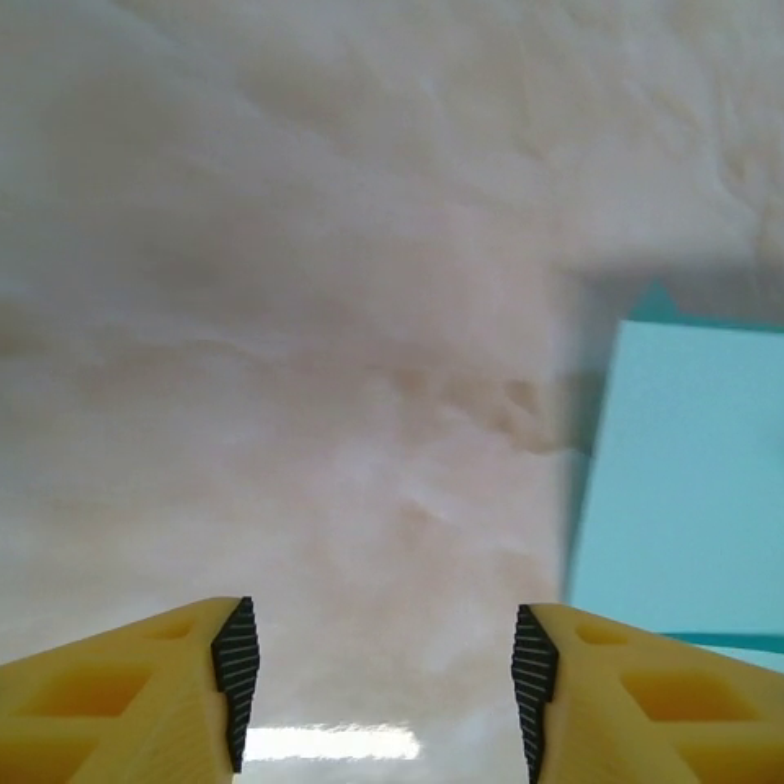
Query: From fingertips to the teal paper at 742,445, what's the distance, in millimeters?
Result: about 140 millimeters
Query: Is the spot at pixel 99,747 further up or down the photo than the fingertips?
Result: down
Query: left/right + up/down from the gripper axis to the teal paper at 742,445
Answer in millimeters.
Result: right 103 millimeters; down 22 millimeters
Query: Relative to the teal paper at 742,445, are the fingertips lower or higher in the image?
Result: lower
